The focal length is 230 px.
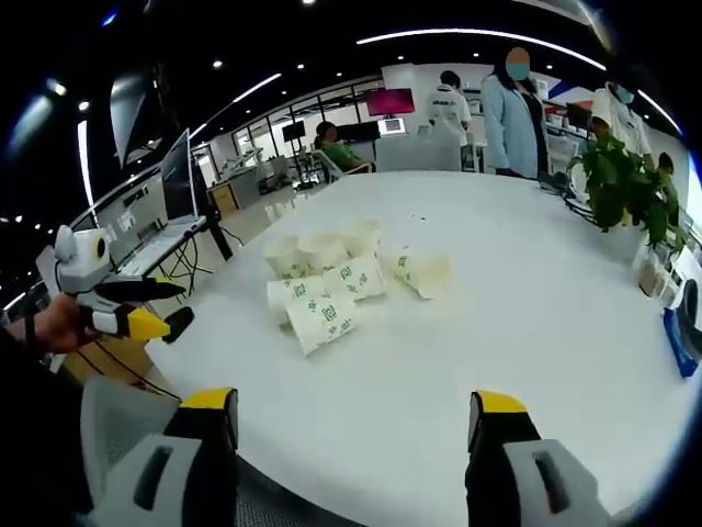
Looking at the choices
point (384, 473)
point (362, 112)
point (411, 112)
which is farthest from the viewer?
point (362, 112)

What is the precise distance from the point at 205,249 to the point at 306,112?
385.6 centimetres

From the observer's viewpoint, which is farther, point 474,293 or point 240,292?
point 240,292

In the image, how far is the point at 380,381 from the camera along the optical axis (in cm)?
25.1

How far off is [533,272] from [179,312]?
29.09 inches

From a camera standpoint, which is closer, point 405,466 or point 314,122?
point 405,466

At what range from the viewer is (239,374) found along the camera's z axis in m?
0.287

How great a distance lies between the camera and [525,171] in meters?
0.961

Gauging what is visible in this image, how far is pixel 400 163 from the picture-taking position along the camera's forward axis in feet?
3.391

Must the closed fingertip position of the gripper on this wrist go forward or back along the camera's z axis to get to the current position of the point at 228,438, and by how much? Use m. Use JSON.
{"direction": "back", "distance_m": 0.066}

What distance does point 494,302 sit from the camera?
30.5 centimetres

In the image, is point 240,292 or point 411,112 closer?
point 240,292

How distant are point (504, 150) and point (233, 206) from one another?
4.699 m

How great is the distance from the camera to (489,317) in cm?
28.5

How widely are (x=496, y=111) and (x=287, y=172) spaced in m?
4.665

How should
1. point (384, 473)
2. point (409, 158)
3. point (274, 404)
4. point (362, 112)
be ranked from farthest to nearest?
1. point (362, 112)
2. point (409, 158)
3. point (274, 404)
4. point (384, 473)

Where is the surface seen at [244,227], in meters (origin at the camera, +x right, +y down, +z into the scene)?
(-1.674, -0.782, 3.181)

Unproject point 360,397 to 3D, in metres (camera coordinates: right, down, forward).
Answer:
(0.008, 0.136, 0.238)

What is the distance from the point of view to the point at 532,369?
203 millimetres

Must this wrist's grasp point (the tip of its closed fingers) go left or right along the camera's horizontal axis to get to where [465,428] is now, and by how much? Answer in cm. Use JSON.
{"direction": "right", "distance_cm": 10.4}

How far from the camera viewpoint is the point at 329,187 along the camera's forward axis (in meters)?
1.040

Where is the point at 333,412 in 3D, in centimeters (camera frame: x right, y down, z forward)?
(-2.2, 15.0, 22.8)

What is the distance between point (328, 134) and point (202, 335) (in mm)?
2201

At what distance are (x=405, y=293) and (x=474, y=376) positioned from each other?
0.174 meters

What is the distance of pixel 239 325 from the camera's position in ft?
1.223

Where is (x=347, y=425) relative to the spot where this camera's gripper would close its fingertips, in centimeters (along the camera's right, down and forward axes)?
(-1.8, 10.2, 8.5)

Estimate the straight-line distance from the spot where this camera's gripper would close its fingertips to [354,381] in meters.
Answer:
0.145
